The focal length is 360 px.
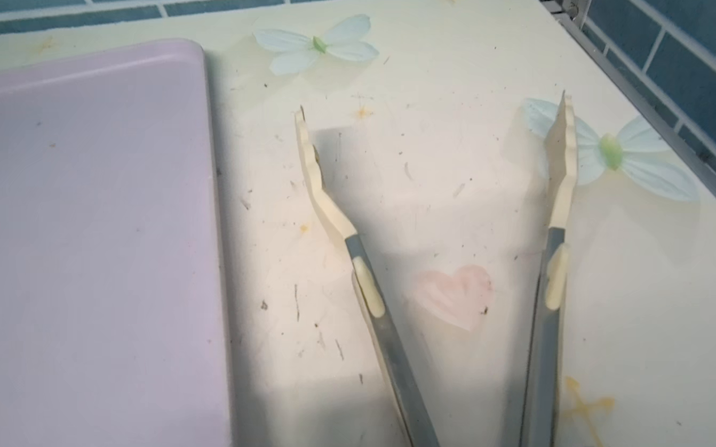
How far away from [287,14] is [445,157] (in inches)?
9.43

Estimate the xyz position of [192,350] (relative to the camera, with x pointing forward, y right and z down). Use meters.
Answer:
(0.151, -0.067, 0.050)

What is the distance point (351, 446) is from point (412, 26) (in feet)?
1.043

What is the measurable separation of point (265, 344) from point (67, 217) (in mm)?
142

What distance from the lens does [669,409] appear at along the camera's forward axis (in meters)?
0.119

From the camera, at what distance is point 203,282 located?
174 mm

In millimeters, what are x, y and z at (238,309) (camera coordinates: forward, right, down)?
(165, -53, 37)

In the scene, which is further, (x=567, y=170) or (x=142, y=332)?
(x=567, y=170)

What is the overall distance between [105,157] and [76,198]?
3.5 centimetres

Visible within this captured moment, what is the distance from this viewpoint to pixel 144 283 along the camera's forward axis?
0.177 meters

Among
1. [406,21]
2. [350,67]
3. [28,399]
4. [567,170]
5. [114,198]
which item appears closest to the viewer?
[28,399]

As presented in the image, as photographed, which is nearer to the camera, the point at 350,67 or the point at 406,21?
the point at 350,67

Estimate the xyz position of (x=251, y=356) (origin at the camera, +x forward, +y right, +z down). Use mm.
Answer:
(150, -44, 53)

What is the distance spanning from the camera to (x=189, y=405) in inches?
5.36

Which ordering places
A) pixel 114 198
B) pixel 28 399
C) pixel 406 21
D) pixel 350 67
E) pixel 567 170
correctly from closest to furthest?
1. pixel 28 399
2. pixel 567 170
3. pixel 114 198
4. pixel 350 67
5. pixel 406 21

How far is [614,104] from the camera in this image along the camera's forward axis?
23.7cm

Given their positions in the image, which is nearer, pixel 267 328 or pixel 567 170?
pixel 267 328

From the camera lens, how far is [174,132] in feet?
0.842

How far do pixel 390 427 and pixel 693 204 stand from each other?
0.192 meters

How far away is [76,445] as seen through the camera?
130mm

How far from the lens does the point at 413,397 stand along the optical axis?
0.432 feet

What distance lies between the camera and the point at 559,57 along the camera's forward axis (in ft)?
0.916

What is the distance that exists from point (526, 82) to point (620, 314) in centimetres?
17.7
